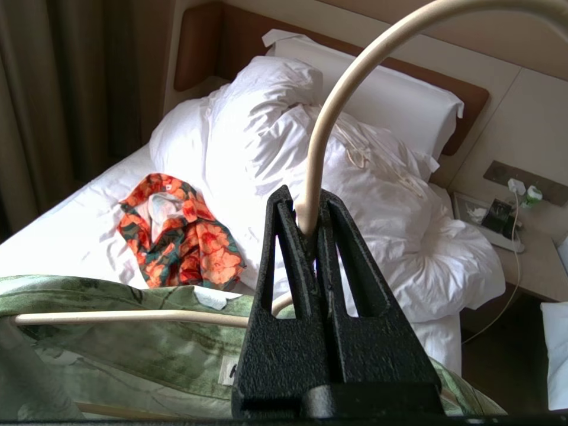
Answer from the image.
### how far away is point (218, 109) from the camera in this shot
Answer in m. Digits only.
1.13

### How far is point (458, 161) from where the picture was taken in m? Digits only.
1.67

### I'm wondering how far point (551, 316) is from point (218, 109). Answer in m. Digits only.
1.34

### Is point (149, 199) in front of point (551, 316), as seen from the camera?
yep

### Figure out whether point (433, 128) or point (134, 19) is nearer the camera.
point (433, 128)

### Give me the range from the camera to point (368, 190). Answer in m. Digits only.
0.97

